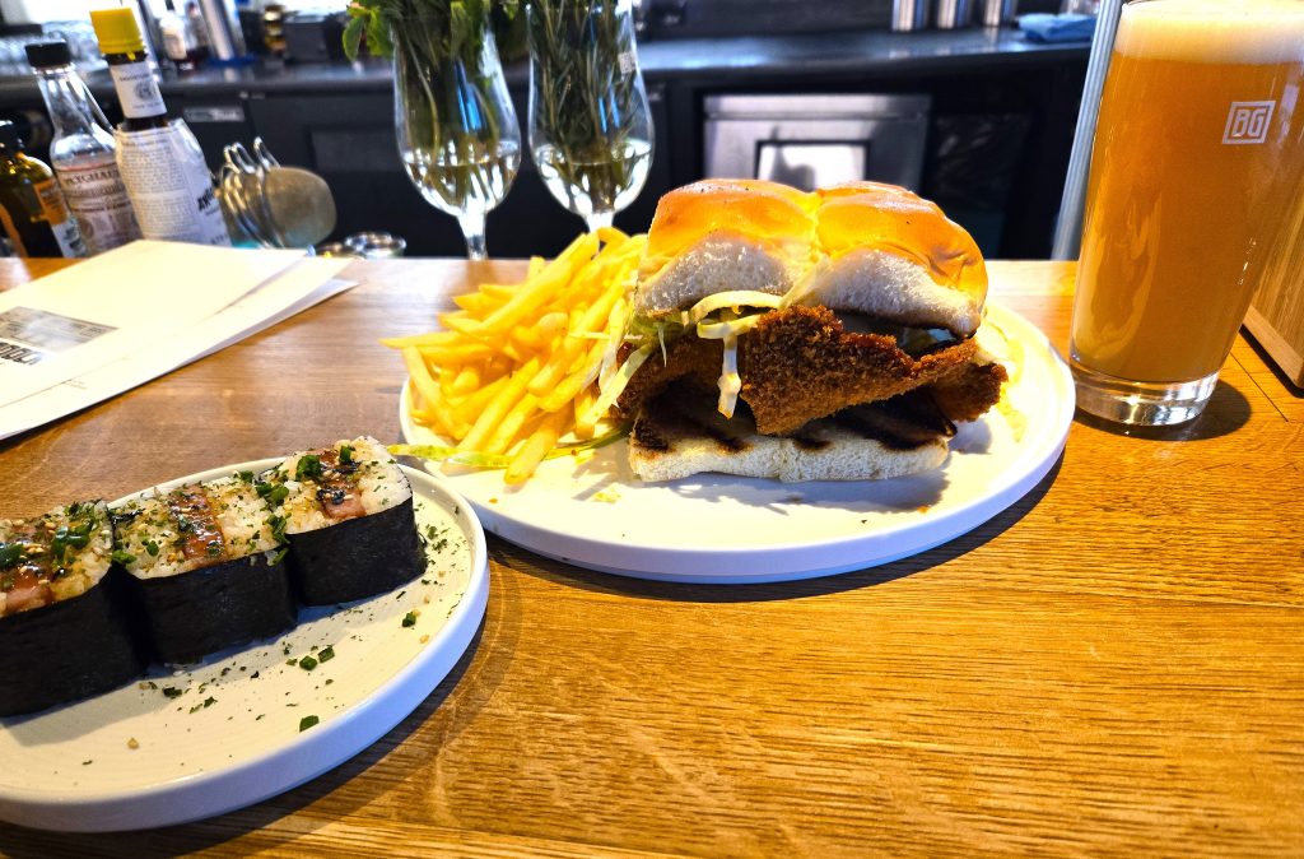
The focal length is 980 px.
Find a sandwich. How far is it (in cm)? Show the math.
Pixel: (802, 333)
Edges: (610, 361), (978, 317)
Span in the image = sqrt((978 - 610)^2 + (361 - 317)^2) = 371 px
Actual span ≈ 14.2 cm
Distance = focal length * actual span / span in the image = 980 * 14.2 / 371 = 37.5 cm
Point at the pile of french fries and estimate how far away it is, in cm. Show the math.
Pixel: (526, 356)
Edges: (445, 436), (643, 237)
Span in the image = sqrt((643 - 445)^2 + (436 - 237)^2) = 281 px
Actual span ≈ 12.6 cm
Distance = focal length * actual span / span in the image = 980 * 12.6 / 281 = 43.9 cm
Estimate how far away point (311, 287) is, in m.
0.611
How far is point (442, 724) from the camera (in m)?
0.297
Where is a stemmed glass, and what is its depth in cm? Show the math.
Pixel: (455, 126)
Edges: (419, 19), (484, 258)
Span in the image = sqrt((484 - 419)^2 + (258 - 19)^2) = 248 px
Actual span ≈ 14.7 cm
Distance = focal length * actual span / span in the image = 980 * 14.7 / 248 = 58.1 cm
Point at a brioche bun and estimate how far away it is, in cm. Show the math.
Pixel: (814, 252)
Edges: (650, 236), (983, 268)
Span in the image = sqrt((983 - 650)^2 + (268 - 236)^2) = 335 px
Actual span ≈ 12.7 cm
Distance = focal length * actual span / span in the image = 980 * 12.7 / 335 = 37.2 cm
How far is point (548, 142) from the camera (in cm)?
58.0
